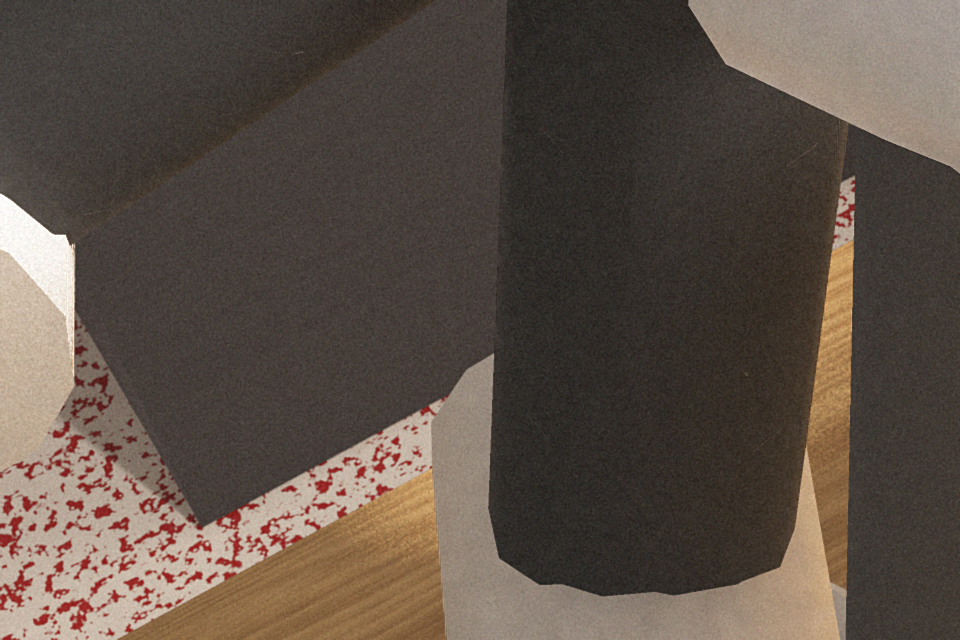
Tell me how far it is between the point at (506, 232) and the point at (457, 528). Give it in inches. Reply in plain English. The 3D distance between the point at (506, 232) and the point at (457, 528) comes to 5.4 inches.
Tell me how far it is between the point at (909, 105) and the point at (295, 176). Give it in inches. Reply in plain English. The 3D distance between the point at (909, 105) and the point at (295, 176) comes to 51.5 inches.
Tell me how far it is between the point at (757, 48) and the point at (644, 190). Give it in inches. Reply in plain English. The 3D distance between the point at (757, 48) and the point at (644, 190) comes to 8.2 inches.
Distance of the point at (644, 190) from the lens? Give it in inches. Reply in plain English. The point at (644, 190) is at a depth of 34.4 inches.
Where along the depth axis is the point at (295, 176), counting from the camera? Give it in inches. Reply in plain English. Relative to the camera, the point at (295, 176) sits at a depth of 76.2 inches.
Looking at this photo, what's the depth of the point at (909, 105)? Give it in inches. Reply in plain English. Measured from the camera, the point at (909, 105) is 25.2 inches away.
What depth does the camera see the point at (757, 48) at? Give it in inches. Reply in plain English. The point at (757, 48) has a depth from the camera of 26.2 inches.
